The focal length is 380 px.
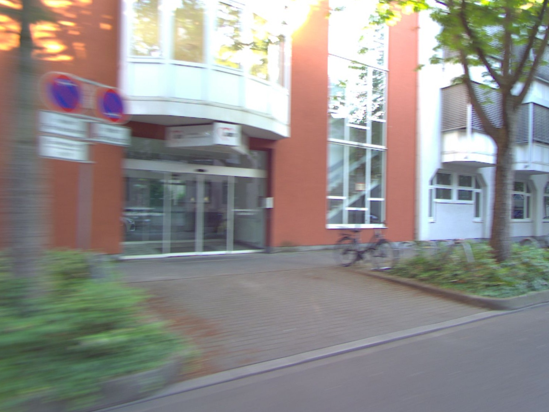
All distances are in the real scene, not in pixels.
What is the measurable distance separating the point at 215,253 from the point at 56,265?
6.21 metres

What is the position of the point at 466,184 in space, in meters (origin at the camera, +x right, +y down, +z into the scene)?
(8.72, -0.95, 16.51)

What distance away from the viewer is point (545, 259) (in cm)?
791

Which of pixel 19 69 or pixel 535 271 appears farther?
pixel 535 271

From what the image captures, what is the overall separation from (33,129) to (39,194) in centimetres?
57

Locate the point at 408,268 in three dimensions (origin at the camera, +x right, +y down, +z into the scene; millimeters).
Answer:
(2802, 1266, 7718)

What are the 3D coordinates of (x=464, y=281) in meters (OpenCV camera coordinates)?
(3.46, 1.32, 6.62)

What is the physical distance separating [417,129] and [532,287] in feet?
29.9

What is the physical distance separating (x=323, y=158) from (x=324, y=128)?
0.97 m

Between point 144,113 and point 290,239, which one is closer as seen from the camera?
point 144,113

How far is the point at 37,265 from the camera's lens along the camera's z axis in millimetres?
3574

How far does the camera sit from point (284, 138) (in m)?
11.7

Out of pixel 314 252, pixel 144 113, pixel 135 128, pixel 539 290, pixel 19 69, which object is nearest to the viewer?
pixel 19 69

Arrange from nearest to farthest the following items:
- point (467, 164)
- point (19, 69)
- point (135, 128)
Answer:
point (19, 69)
point (135, 128)
point (467, 164)

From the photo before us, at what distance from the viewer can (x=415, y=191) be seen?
14561 millimetres

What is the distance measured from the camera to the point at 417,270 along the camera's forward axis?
7.43m

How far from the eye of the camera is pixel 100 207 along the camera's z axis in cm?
929

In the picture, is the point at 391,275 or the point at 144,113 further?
the point at 144,113

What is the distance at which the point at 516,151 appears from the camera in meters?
16.8

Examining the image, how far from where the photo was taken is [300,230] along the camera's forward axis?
12087 millimetres

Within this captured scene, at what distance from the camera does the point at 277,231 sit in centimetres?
1166

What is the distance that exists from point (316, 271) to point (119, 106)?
501 cm

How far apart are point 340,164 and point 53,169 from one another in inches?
390
